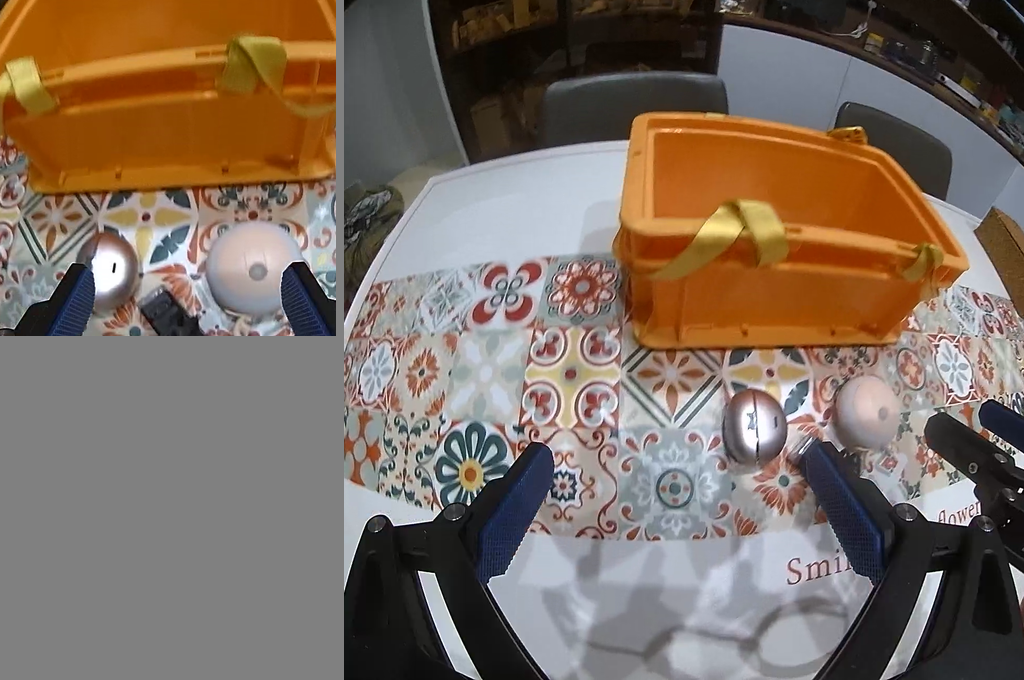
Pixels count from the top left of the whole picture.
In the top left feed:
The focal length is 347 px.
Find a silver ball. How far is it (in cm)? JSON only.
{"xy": [112, 272], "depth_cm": 25.0}
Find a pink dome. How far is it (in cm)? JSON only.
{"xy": [253, 269], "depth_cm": 22.9}
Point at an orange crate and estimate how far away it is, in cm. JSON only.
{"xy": [166, 64], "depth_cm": 18.1}
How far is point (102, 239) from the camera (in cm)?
26.5
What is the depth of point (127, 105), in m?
0.211
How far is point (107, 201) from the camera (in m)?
0.315
